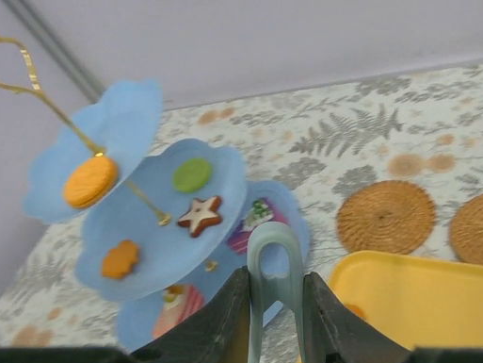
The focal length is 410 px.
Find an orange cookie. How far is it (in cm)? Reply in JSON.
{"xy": [94, 176], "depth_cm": 31.3}
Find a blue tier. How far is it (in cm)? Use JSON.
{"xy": [121, 219], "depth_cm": 45.3}
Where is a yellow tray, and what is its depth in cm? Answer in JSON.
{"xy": [435, 302], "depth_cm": 36.9}
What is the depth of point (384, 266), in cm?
41.0
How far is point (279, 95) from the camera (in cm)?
68.0
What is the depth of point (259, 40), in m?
0.642
